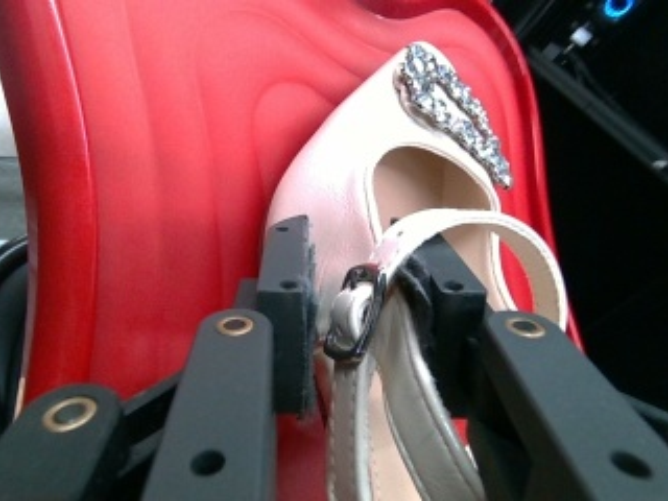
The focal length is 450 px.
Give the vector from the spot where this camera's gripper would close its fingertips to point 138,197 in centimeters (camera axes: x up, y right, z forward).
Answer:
(2.2, -5.9, 1.4)

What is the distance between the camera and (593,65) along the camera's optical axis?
116.7 centimetres

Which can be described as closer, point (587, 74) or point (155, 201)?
point (155, 201)

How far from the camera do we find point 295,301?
82 mm

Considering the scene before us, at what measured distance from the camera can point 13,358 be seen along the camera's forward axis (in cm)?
24.1

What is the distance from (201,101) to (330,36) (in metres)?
0.075

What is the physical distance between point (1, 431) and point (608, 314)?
126.3 cm

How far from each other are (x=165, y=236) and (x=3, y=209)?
1.402 meters

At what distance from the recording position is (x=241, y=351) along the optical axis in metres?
0.068

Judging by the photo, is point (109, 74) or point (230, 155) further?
point (230, 155)

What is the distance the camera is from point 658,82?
3.510 feet

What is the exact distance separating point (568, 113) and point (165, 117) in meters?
1.294

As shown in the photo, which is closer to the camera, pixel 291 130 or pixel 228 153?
pixel 228 153

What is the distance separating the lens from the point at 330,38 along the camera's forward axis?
0.625 feet

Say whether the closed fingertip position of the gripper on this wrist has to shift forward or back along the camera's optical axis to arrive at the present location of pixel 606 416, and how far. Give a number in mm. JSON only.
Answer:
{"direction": "back", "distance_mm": 55}

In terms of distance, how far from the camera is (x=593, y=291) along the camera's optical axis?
1184mm

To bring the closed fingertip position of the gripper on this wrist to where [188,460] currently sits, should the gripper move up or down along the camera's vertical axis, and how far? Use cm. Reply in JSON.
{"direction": "down", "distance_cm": 1.7}

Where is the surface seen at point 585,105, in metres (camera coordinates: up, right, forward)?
(0.361, 0.622, 1.160)

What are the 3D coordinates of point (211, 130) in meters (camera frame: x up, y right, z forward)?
(0.039, -0.040, 0.145)

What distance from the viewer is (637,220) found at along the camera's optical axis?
3.635 feet

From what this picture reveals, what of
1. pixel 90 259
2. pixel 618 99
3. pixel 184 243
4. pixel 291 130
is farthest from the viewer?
pixel 618 99

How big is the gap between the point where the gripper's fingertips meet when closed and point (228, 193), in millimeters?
55

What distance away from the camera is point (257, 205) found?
6.00 inches

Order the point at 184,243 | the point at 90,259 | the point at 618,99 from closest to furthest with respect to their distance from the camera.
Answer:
1. the point at 90,259
2. the point at 184,243
3. the point at 618,99

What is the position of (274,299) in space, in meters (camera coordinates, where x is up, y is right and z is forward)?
(-0.009, -0.011, 0.081)

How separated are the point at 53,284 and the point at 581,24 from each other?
4.609 feet

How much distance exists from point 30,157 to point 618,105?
131.0 cm
